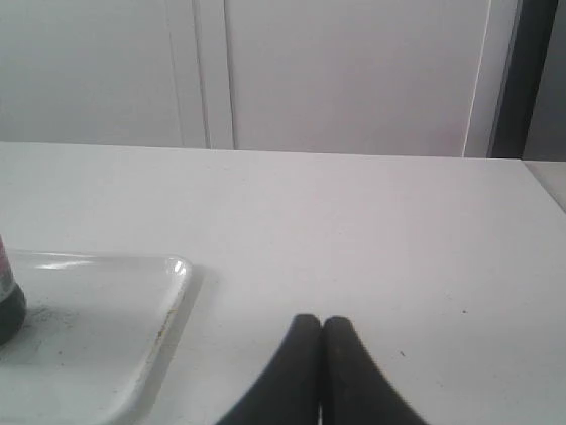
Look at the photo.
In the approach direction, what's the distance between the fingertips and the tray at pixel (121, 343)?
220 mm
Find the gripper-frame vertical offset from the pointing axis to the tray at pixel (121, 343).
down 147 mm
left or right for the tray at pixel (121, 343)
left
